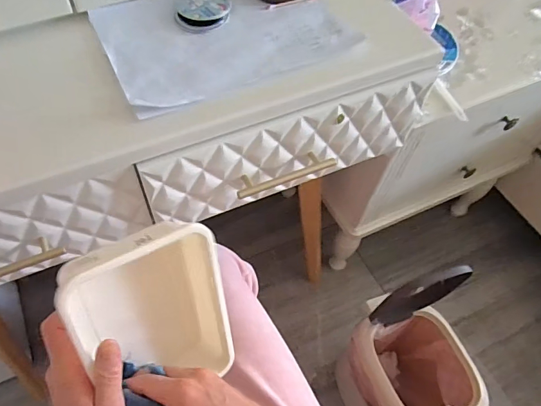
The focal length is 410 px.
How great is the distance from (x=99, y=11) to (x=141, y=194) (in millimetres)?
253

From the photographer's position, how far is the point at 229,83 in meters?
0.471

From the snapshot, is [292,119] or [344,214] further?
[344,214]

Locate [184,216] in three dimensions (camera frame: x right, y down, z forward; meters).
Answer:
(-0.115, 0.019, 0.529)

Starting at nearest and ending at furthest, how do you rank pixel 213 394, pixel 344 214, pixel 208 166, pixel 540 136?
pixel 213 394 < pixel 208 166 < pixel 344 214 < pixel 540 136

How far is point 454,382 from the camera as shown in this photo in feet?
2.558

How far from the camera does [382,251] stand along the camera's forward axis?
1.355 m

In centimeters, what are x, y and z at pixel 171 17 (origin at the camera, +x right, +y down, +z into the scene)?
(-13.1, -24.0, 54.1)

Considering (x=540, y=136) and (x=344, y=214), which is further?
(x=540, y=136)

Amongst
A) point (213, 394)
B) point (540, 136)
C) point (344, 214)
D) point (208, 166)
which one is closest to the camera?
point (213, 394)

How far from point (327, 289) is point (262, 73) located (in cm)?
78.7

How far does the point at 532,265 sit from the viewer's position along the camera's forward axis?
3.821ft

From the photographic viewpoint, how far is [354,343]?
0.791m

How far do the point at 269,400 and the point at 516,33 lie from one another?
78.4cm

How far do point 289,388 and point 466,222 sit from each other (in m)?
0.990

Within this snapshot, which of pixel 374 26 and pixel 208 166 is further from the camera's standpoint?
pixel 374 26

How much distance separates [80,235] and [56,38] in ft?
0.847

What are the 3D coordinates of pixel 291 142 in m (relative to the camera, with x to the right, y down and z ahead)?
(0.024, -0.074, 0.520)

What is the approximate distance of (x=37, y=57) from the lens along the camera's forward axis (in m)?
0.520

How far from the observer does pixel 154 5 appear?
0.547m

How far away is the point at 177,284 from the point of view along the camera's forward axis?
1.214 ft

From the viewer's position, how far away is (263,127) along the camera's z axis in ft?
1.563

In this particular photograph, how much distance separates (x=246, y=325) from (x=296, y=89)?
294mm
